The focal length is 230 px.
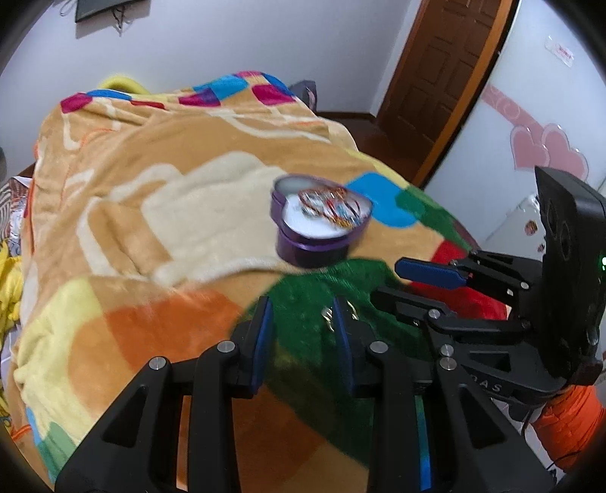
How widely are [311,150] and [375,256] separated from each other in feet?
0.639

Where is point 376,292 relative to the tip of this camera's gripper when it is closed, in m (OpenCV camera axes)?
(0.049, -0.003, 0.019)

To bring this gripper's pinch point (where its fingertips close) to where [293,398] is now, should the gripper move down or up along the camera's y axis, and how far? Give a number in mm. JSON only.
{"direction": "down", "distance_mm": 59}

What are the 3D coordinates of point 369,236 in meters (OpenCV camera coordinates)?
(0.069, -0.008, 0.235)

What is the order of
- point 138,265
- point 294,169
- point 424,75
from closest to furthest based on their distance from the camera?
point 138,265, point 294,169, point 424,75

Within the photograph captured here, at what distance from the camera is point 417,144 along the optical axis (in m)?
1.655

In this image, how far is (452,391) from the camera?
51mm

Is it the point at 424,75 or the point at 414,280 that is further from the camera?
the point at 424,75

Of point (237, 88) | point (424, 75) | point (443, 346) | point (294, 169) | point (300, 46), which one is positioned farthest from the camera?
point (424, 75)

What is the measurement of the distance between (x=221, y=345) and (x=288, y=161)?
263 millimetres

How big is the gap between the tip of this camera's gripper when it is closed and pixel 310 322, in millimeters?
42

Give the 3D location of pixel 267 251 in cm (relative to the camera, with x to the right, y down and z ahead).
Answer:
(-3.1, 0.6, 19.9)

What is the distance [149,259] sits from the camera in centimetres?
16.9

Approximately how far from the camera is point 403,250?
22.4cm

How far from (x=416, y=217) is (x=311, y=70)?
1568mm

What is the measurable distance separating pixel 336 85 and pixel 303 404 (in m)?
1.948

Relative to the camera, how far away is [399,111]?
5.485ft

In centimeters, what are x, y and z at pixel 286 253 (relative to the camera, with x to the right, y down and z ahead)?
(-1.3, 0.7, 18.8)

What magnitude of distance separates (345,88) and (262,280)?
1948 mm

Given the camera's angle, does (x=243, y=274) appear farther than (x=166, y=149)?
No

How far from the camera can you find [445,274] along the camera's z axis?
0.148m

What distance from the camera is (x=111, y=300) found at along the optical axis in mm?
113

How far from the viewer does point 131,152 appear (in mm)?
220

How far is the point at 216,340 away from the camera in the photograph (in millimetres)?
133

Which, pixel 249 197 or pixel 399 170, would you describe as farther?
pixel 399 170

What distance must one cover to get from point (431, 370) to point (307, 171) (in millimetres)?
262

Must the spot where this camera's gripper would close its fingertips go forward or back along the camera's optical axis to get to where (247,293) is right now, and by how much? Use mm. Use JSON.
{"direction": "forward", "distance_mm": 41}
